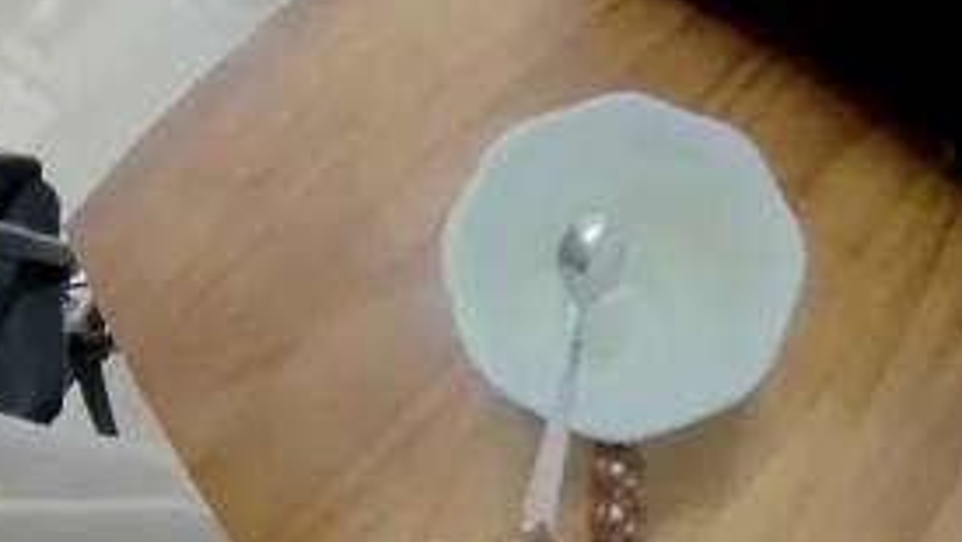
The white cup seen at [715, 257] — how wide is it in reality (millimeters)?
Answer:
102
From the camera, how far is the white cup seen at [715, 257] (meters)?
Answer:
0.15
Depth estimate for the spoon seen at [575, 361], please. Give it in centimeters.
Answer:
14
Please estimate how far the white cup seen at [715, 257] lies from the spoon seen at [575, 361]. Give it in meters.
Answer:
0.05
